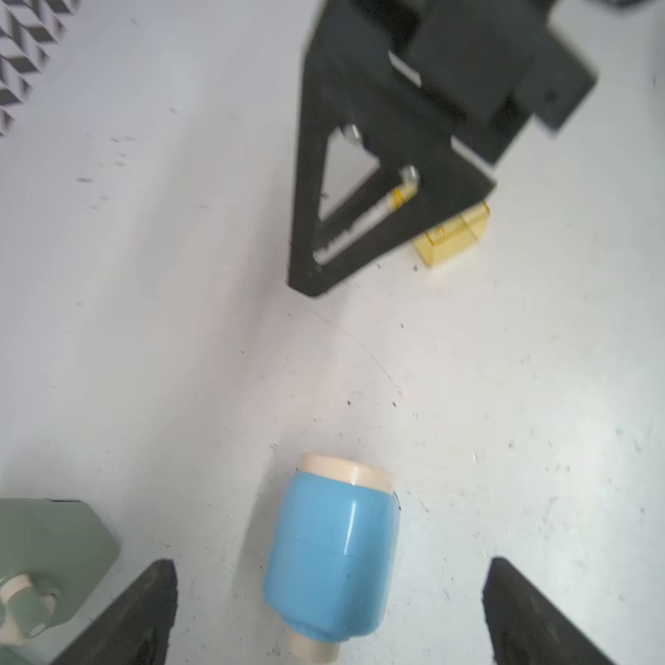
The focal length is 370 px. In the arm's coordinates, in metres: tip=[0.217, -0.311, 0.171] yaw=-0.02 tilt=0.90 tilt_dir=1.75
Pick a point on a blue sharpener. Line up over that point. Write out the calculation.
Blue sharpener: at (331, 536)
Spot straight below the gripper: (349, 555)
Error right in the image ≈ -0.007 m
Error up in the image ≈ 0.007 m
Image right, in the arm's axes = (cos(yaw), sin(yaw)) = (cos(-0.02), sin(-0.02)) = (1.000, -0.020)
Image up, in the arm's axes = (-sin(yaw), cos(yaw)) = (0.020, 1.000)
Move = error right × image right + error up × image up = -0.007 × (1.000, -0.020) + 0.007 × (0.020, 1.000) = (-0.007, 0.007) m
Target = tip + move = (0.217, -0.311) + (-0.007, 0.007) = (0.210, -0.304) m
Length of the move = √((-0.007)² + 0.007²) = 0.010 m
Lined up before moving (within 0.02 m)? 0.010 < 0.02, so yes
